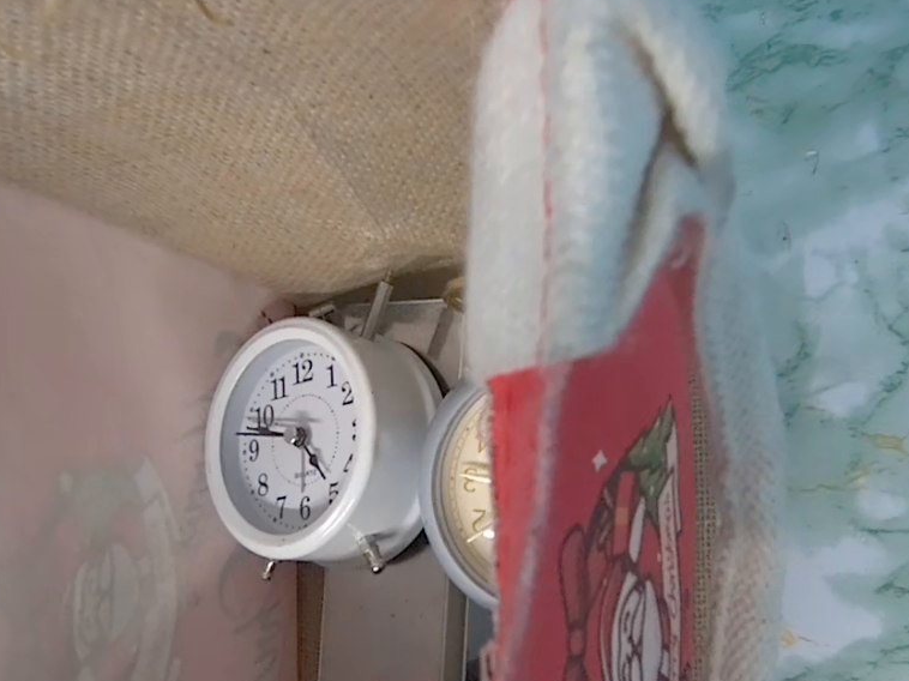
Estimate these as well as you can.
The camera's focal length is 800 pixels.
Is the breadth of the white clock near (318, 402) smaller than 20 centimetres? yes
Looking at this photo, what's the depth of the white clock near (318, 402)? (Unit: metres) 0.287 metres
